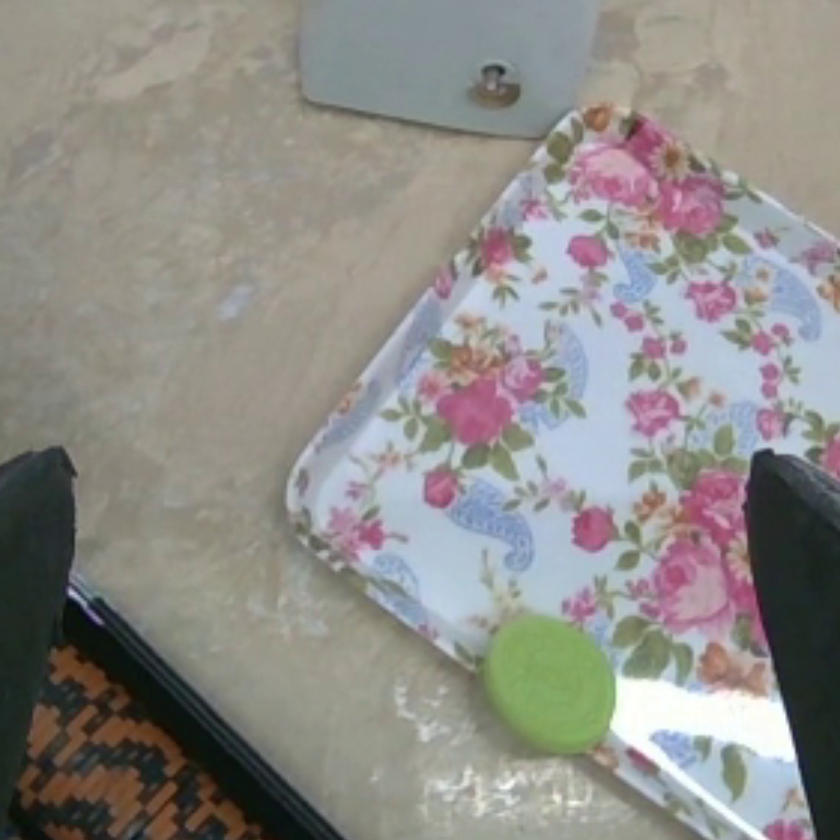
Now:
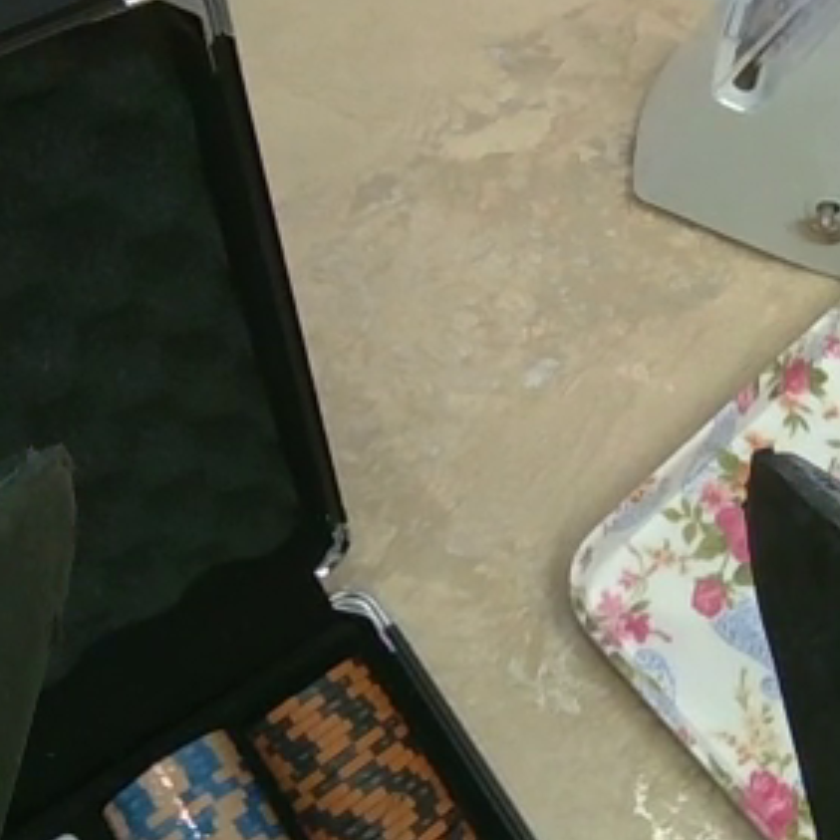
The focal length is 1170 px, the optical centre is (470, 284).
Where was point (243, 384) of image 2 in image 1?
out of view
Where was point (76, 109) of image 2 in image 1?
out of view
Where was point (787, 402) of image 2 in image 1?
[493, 274]
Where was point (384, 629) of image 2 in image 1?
[88, 605]
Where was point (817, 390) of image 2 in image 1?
[522, 256]
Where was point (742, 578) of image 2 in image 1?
[472, 464]
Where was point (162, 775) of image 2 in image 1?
out of view
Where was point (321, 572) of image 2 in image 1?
hidden
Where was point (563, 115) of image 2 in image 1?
[221, 30]
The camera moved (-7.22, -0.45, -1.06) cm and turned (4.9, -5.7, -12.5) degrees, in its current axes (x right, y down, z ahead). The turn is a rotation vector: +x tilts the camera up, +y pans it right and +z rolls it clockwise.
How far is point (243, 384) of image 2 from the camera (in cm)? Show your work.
Same point in image 1: out of view, so can't triangulate
Depth: about 29.8 cm
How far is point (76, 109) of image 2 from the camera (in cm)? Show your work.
Same point in image 1: out of view, so can't triangulate
Depth: about 22.0 cm
